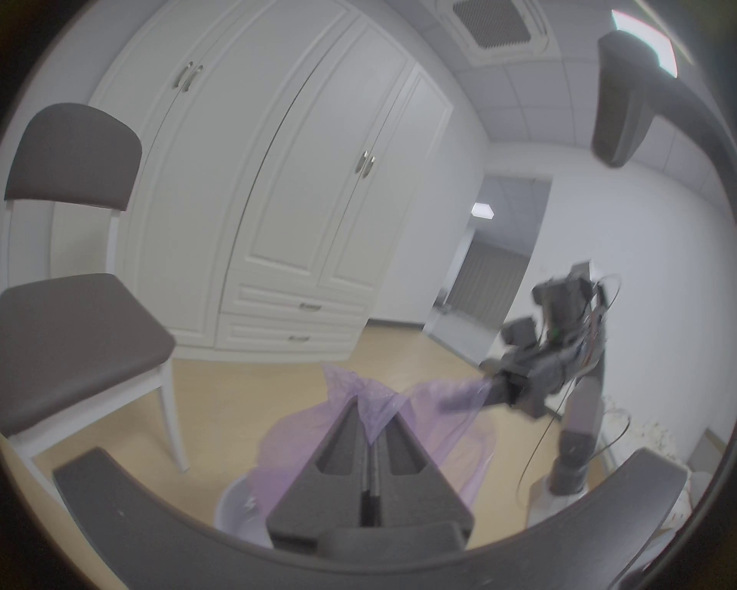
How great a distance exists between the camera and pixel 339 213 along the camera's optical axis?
0.840 metres

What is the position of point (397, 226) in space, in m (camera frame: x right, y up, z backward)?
(0.160, 0.384, -1.064)

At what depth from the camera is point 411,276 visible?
2180mm

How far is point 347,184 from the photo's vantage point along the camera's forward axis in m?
0.802

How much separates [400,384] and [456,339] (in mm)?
2175

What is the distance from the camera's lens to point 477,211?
4.469 metres

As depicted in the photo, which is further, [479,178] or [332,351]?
[479,178]

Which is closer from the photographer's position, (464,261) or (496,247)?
(496,247)

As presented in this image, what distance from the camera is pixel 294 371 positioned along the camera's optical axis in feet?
3.141

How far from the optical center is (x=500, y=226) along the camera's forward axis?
4.656 m

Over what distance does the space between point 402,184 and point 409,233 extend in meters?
0.951

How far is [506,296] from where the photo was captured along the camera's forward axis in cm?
527.9

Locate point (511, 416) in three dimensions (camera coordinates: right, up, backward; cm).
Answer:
(112.9, -95.4, -120.5)

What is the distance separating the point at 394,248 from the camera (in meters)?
1.107

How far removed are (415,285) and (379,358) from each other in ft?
3.716

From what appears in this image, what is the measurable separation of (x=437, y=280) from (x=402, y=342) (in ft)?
3.382

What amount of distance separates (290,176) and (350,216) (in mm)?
320

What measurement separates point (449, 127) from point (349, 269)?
1967mm

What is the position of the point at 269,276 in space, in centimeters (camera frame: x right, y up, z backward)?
(-40.7, 8.0, -76.5)

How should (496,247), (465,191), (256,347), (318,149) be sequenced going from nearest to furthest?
1. (318,149)
2. (256,347)
3. (465,191)
4. (496,247)

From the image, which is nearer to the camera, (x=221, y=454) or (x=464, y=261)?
(x=221, y=454)

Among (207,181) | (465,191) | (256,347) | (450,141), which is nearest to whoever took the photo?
(207,181)

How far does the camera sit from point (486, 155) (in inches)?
84.56
